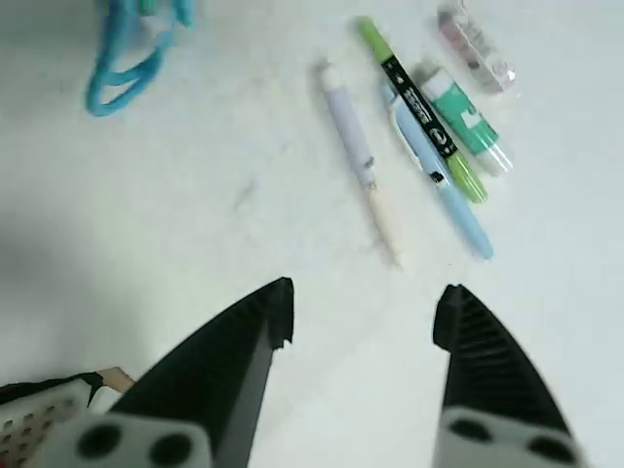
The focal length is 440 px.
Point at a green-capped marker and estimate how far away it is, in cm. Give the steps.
Location: (464, 175)
Edges: (361, 17), (482, 202)
Apparent span = √((482 − 361)² + (202 − 17)²) = 221 px
Real span ≈ 14.4 cm
Depth = focal length × real span ÷ apparent span = 440 × 14.4 ÷ 221 = 28.7 cm
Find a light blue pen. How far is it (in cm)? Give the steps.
Location: (410, 132)
Edges: (383, 87), (488, 258)
Apparent span = √((488 − 383)² + (258 − 87)²) = 201 px
Real span ≈ 13.9 cm
Depth = focal length × real span ÷ apparent span = 440 × 13.9 ÷ 201 = 30.4 cm
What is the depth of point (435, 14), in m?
0.286
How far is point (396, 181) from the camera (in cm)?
29.2
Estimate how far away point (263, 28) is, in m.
0.259
